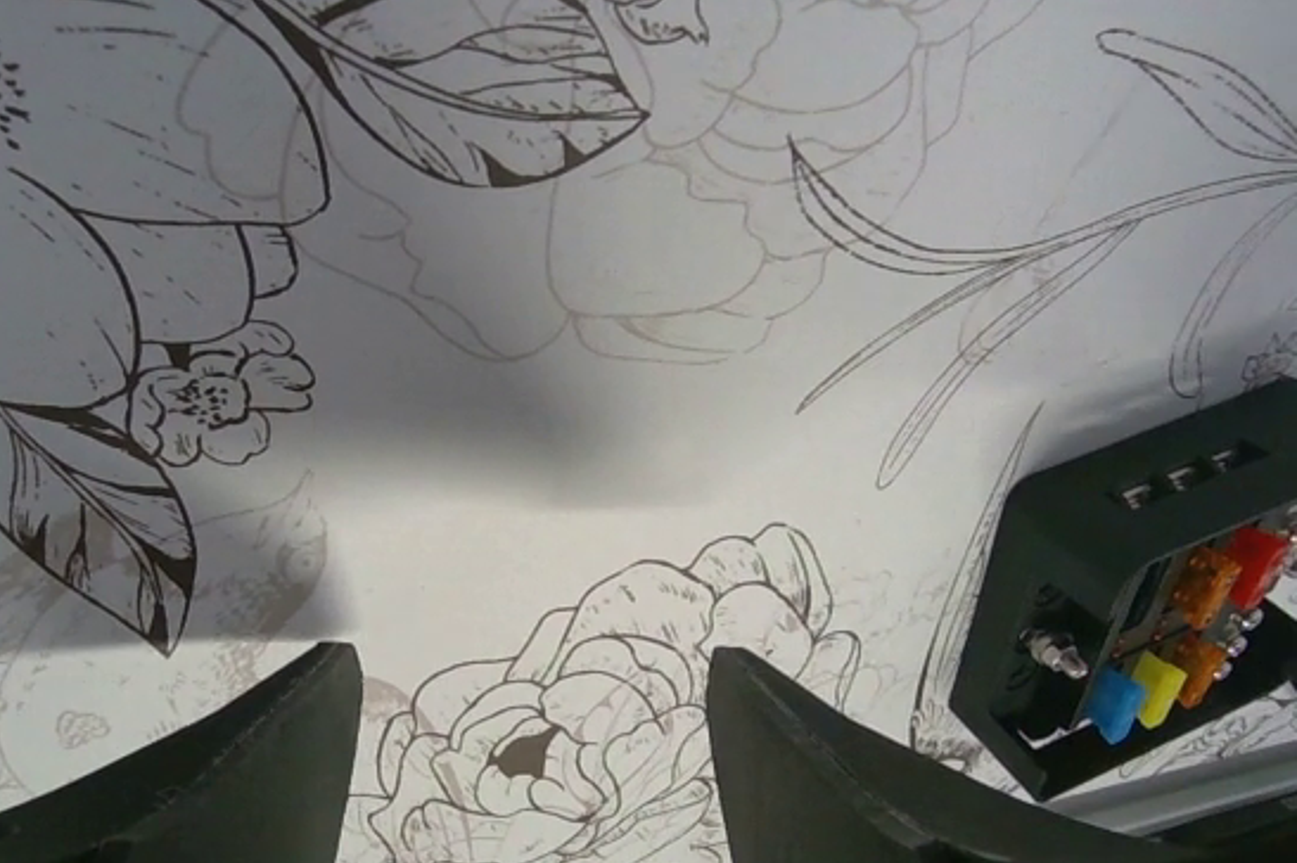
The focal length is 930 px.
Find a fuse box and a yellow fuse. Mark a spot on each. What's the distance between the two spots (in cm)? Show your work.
Fuse box: pixel (1125, 624), depth ≈ 20.7 cm
Yellow fuse: pixel (1163, 679), depth ≈ 22.3 cm
Gap across the image ≈ 2.4 cm
Depth gap = 22.3 - 20.7 = 1.6 cm
Total distance = sqrt(gap across the image^2 + depth gap^2) = sqrt(2.4^2 + 1.6^2) = 2.9 cm
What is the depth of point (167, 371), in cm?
12.1
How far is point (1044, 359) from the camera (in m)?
0.185
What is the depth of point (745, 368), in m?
0.158
